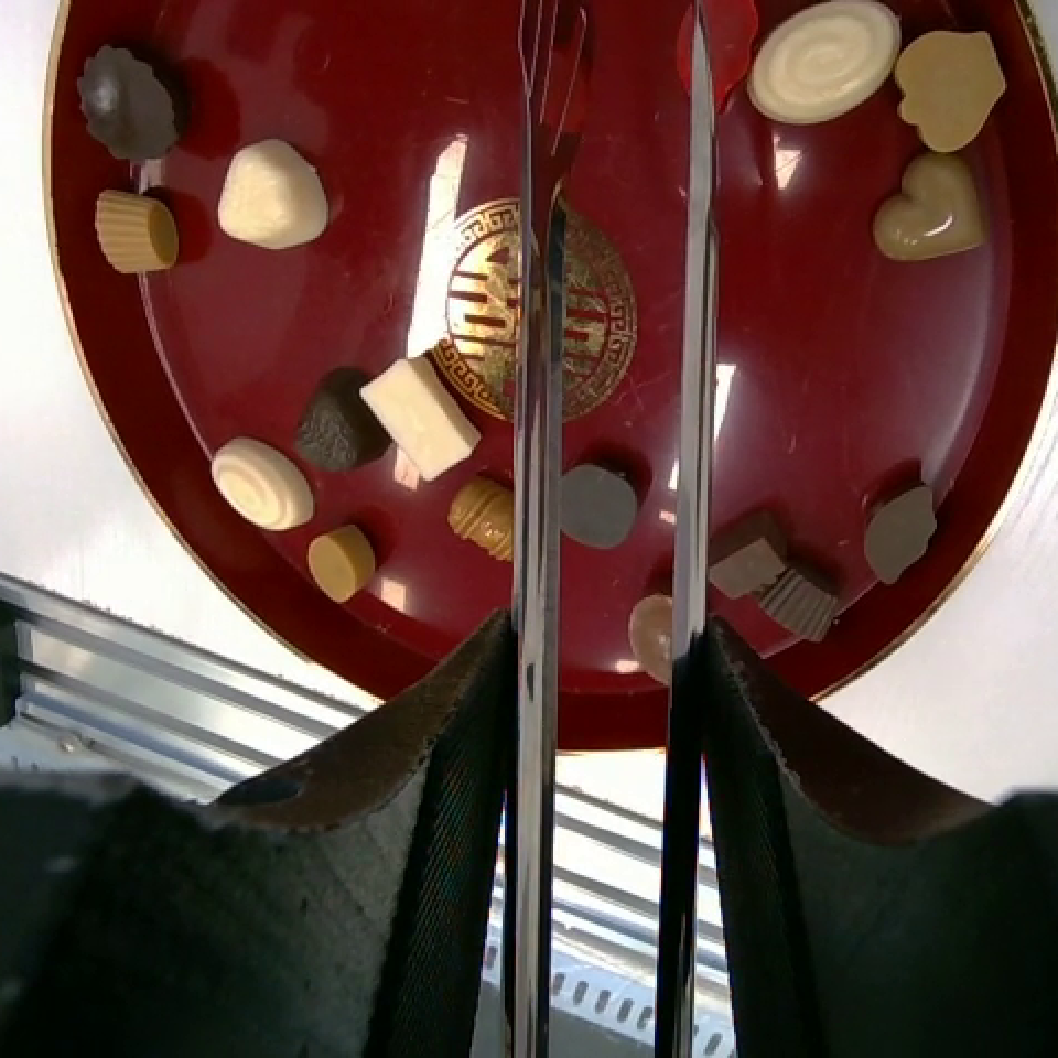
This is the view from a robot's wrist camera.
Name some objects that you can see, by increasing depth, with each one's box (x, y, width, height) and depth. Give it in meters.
1. caramel colored candy: [895, 31, 112, 121], 0.204 m
2. cream oval candy: [747, 0, 155, 123], 0.210 m
3. beige heart-shaped candy: [873, 154, 112, 108], 0.219 m
4. dark chocolate candy: [77, 46, 110, 115], 0.250 m
5. white chocolate candy: [218, 139, 110, 110], 0.256 m
6. caramel colored candy: [864, 485, 73, 99], 0.257 m
7. dark chocolate candy: [708, 511, 79, 89], 0.264 m
8. dark chocolate candy: [760, 566, 78, 75], 0.269 m
9. caramel colored candy: [95, 192, 84, 81], 0.270 m
10. white chocolate candy: [361, 357, 120, 124], 0.271 m
11. dark chocolate candy: [560, 463, 77, 86], 0.274 m
12. dark chocolate candy: [293, 368, 99, 104], 0.282 m
13. caramel colored candy: [447, 478, 67, 84], 0.284 m
14. caramel colored candy: [628, 595, 44, 90], 0.286 m
15. cream oval candy: [212, 436, 101, 95], 0.303 m
16. caramel colored candy: [306, 525, 71, 79], 0.304 m

